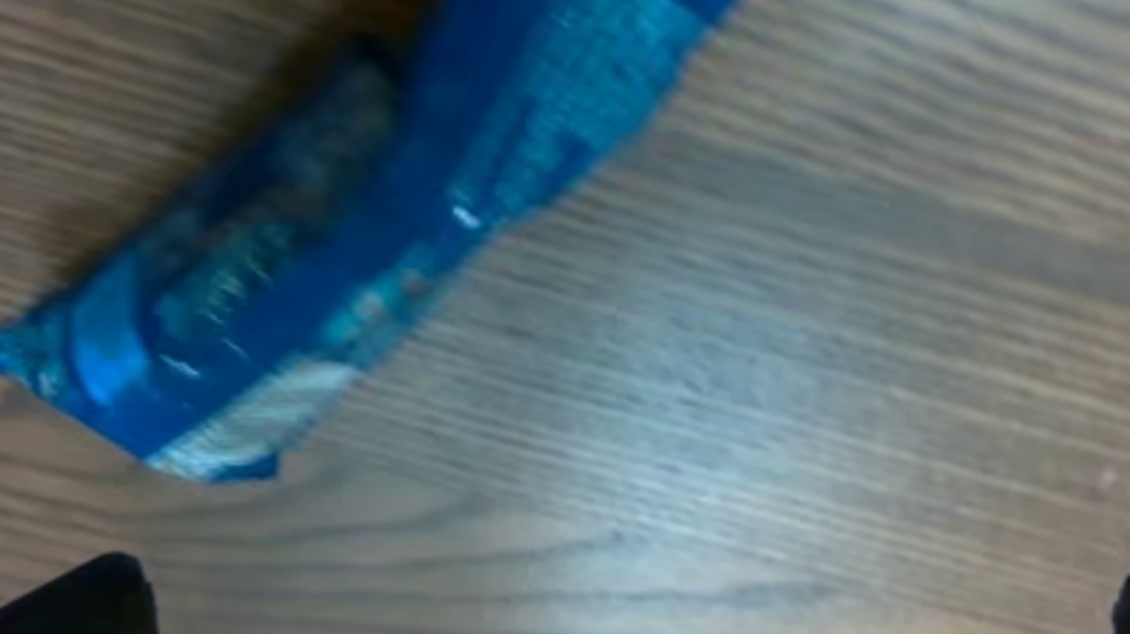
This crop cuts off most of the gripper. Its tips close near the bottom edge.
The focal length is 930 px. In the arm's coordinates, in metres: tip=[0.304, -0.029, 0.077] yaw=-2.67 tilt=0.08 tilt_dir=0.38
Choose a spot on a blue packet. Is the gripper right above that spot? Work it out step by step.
Blue packet: pixel (283, 269)
Spot straight below the gripper: (656, 263)
Error right in the image ≈ -0.052 m
Error up in the image ≈ 0.015 m
Image right, in the arm's axes = (cos(yaw), sin(yaw)) = (cos(-2.67), sin(-2.67)) = (-0.891, -0.454)
Image up, in the arm's axes = (-sin(yaw), cos(yaw)) = (0.454, -0.891)
Move = error right · image right + error up · image up = -0.052 · (-0.891, -0.454) + 0.015 · (0.454, -0.891) = (0.053, 0.010) m
New position = tip + move = (0.304, -0.029) + (0.053, 0.010) = (0.357, -0.019) m
Distance to move = √(0.053² + 0.010²) = 0.054 m
Lined up (within 0.02 m)? 0.054 ≥ 0.02, so no
